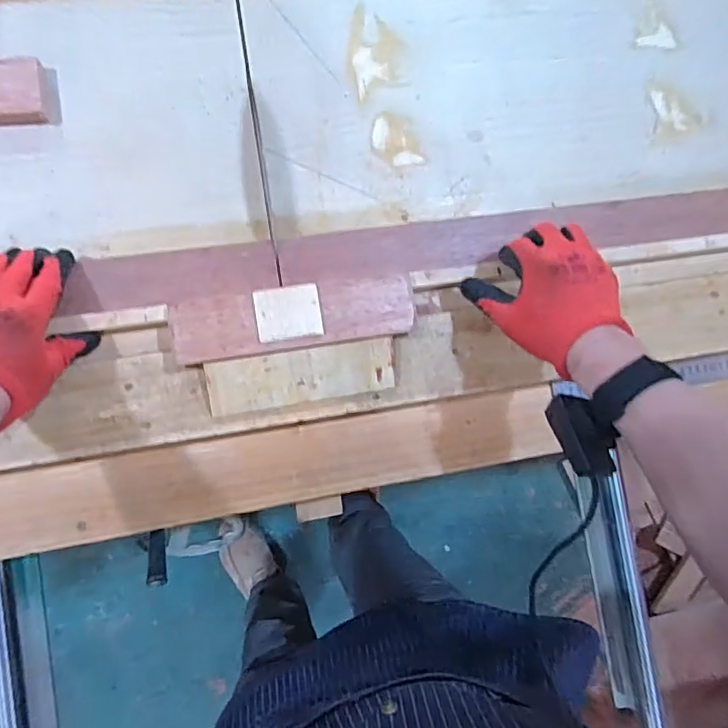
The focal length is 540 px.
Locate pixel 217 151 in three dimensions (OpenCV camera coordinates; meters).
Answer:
(-0.152, -0.220, 0.552)

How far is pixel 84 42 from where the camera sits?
53.3 centimetres

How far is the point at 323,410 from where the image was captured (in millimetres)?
526

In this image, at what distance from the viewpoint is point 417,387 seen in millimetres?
545

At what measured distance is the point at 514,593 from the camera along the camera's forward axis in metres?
1.438

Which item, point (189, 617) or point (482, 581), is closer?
point (189, 617)

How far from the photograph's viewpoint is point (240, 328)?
483mm

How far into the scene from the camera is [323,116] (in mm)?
574

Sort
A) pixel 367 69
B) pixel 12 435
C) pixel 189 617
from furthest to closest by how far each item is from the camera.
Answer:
pixel 189 617 → pixel 367 69 → pixel 12 435

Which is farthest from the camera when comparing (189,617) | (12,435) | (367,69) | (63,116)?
(189,617)

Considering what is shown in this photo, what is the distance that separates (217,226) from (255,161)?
0.079 meters

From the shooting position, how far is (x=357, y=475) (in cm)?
57.8

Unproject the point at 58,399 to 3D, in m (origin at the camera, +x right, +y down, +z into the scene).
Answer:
(-0.270, 0.031, 0.474)

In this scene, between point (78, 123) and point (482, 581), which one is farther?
point (482, 581)

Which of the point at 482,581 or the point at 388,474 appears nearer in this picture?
the point at 388,474

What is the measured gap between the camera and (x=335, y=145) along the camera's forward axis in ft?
1.878

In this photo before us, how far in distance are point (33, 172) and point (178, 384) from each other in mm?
255

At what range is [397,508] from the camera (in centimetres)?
138.9

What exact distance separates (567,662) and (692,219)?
1.624 ft

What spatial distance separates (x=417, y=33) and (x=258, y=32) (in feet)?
0.567

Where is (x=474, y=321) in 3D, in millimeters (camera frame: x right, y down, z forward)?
(112, -43, 553)

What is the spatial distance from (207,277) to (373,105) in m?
0.263

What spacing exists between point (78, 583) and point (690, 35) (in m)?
1.454
